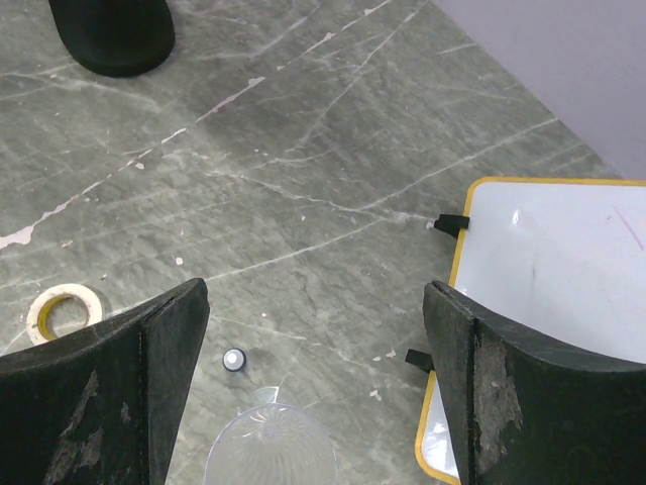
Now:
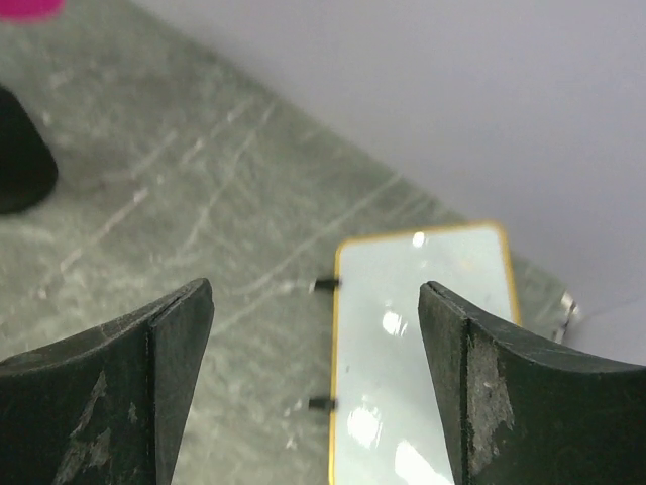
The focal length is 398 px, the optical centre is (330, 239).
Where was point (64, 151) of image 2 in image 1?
[183, 16]
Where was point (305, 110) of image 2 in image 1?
[455, 19]
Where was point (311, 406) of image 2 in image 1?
[408, 358]
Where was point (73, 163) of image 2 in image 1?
[191, 32]
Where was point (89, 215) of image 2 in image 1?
[199, 91]
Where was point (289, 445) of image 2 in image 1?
[373, 394]
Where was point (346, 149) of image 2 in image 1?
[497, 73]
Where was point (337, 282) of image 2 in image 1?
[465, 224]
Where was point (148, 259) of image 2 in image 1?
[253, 151]
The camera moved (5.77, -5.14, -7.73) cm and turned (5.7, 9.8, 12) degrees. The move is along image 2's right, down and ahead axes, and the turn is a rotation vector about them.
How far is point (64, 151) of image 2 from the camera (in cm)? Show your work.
In image 1: (183, 16)
Lens distortion: small
Corrected for the turn = (183, 16) rotated by (-5.7, -9.8, -12) degrees = (67, 91)
Parallax in y = 91 − 151 = -60 px
Pixels from centre = 91 − 239 = -148 px
Depth = (focal length × move down − pixels from centre × move ahead) ÷ parallax = (398 × (-5.14) − (-148) × (-7.73)) ÷ (-60) = (-2045.72 − 1144.04) ÷ (-60) = -3189.76 ÷ (-60) = 53.2 cm
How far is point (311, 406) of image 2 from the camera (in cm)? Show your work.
In image 1: (408, 358)
Lens distortion: small
Corrected for the turn = (408, 358) rotated by (-5.7, -9.8, -12) degrees = (368, 387)
Parallax in x = 368 − 311 = 57 px
Pixels from centre = 368 − 330 = 38 px
Depth = (focal length × move right − pixels from centre × move ahead) ÷ parallax = (398 × 5.77 − 38 × (-7.73)) ÷ 57 = (2296.46 − (-293.74)) ÷ 57 = 2590.2 ÷ 57 = 45.4 cm
